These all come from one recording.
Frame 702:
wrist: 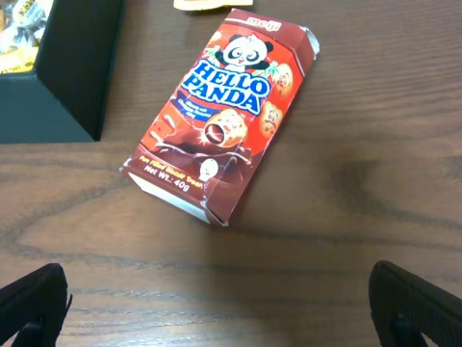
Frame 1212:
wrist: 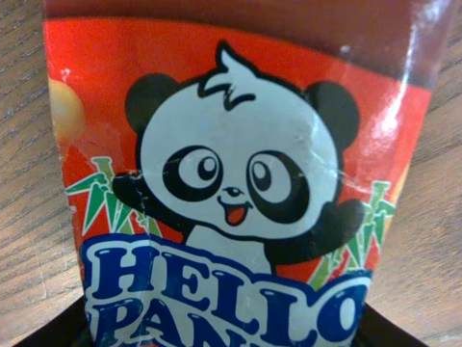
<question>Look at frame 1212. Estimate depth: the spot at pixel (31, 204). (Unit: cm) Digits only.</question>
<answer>10.0</answer>
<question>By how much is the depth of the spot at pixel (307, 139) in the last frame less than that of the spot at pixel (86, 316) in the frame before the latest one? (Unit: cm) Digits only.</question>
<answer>12.5</answer>
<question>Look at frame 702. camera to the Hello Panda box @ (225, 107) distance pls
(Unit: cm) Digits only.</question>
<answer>18.8</answer>
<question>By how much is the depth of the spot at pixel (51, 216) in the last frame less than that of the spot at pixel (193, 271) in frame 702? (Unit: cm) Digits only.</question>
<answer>9.4</answer>
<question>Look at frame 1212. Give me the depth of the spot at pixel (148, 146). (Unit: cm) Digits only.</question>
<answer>6.2</answer>
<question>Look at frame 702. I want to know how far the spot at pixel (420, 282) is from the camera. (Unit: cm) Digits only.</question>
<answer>8.0</answer>
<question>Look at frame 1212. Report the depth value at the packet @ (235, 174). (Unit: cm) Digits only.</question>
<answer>6.2</answer>
